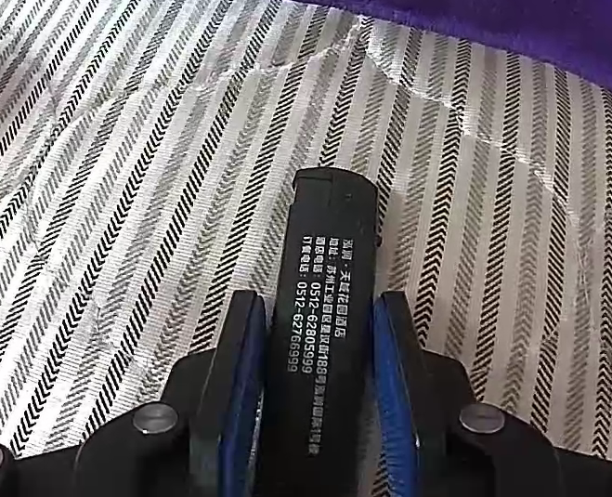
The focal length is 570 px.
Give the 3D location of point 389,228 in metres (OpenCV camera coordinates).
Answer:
(0.020, -0.005, 0.139)

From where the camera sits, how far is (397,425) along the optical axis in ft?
0.291

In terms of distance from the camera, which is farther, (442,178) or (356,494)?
(442,178)

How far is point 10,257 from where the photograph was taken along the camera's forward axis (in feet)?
0.448

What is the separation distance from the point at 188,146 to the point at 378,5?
0.073 m

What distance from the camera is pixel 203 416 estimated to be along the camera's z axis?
3.31 inches

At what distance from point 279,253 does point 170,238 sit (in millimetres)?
27

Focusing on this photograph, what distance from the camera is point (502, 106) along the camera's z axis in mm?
154

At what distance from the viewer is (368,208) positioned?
0.130m

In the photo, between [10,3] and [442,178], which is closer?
[442,178]

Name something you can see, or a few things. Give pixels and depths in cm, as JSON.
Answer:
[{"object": "black lighter", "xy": [321, 324], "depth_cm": 11.7}]

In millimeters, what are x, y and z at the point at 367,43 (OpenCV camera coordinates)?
(19, -62, 166)

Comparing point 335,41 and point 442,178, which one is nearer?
point 442,178

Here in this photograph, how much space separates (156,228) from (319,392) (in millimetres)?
59

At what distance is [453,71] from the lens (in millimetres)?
159

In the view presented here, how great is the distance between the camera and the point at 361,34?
0.168 m

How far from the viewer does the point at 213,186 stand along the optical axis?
145mm

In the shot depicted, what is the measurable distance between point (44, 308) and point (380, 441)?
0.278ft
